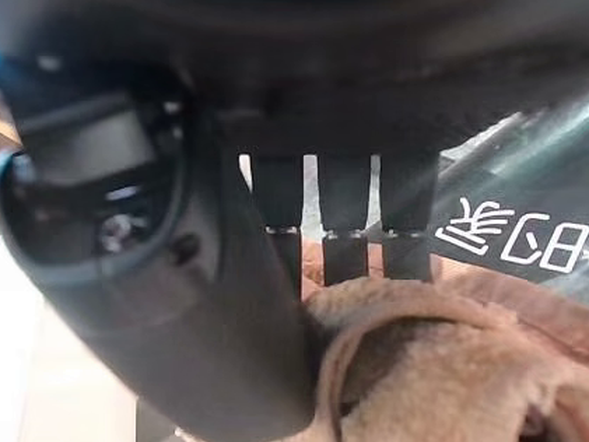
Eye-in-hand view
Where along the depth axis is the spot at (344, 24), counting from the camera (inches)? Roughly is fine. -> 2 inches, roughly.
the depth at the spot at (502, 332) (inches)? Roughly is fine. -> 3 inches or so.
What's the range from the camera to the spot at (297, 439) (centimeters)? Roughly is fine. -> It's roughly 8 centimeters from the lens.
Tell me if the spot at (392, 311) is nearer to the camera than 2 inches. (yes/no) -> No
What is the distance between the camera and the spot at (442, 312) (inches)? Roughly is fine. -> It's roughly 3 inches from the lens.
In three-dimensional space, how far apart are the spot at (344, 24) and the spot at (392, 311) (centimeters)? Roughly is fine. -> Estimated: 5 centimeters.
